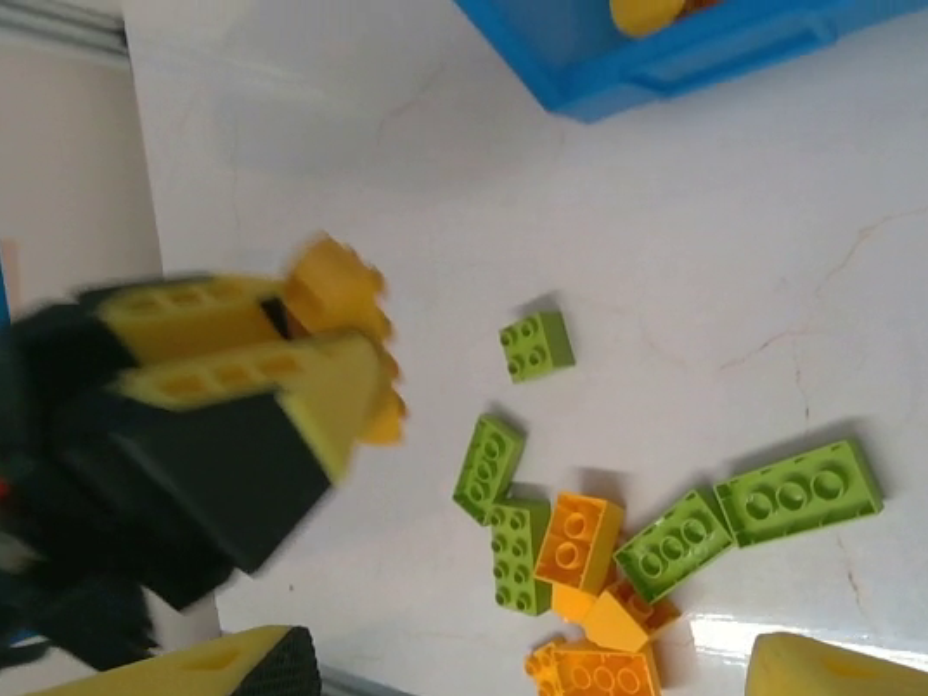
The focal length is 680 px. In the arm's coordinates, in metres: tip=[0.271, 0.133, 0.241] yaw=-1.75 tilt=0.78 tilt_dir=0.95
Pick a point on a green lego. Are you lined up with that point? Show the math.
Green lego: at (818, 489)
Spot straight below the gripper: (919, 434)
Offset right in the picture ≈ -0.034 m
Offset up in the picture ≈ -0.026 m
Picture right, in the arm's axes = (cos(yaw), sin(yaw)) = (cos(-1.75), sin(-1.75)) = (-0.178, -0.984)
Picture up, in the arm's axes = (-sin(yaw), cos(yaw)) = (0.984, -0.178)
Move = offset right × picture right + offset up × picture up = -0.034 × (-0.178, -0.984) + (-0.026) × (0.984, -0.178) = (-0.020, 0.038) m
Goal = tip + move = (0.271, 0.133) + (-0.020, 0.038) = (0.251, 0.171) m
Distance to move = √((-0.020)² + 0.038²) = 0.043 m
Lined up (within 0.02 m)? 0.043 ≥ 0.02, so no
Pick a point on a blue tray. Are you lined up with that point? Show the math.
Blue tray: at (582, 68)
Spot straight below the gripper: (919, 434)
Offset right in the picture ≈ -0.124 m
Offset up in the picture ≈ 0.146 m
Picture right, in the arm's axes = (cos(yaw), sin(yaw)) = (cos(-1.75), sin(-1.75)) = (-0.178, -0.984)
Picture up, in the arm's axes = (-sin(yaw), cos(yaw)) = (0.984, -0.178)
Move = offset right × picture right + offset up × picture up = -0.124 × (-0.178, -0.984) + 0.146 × (0.984, -0.178) = (0.166, 0.096) m
Goal = tip + move = (0.271, 0.133) + (0.166, 0.096) = (0.437, 0.229) m
Distance to move = √(0.166² + 0.096²) = 0.192 m
Lined up (within 0.02 m)? 0.192 ≥ 0.02, so no
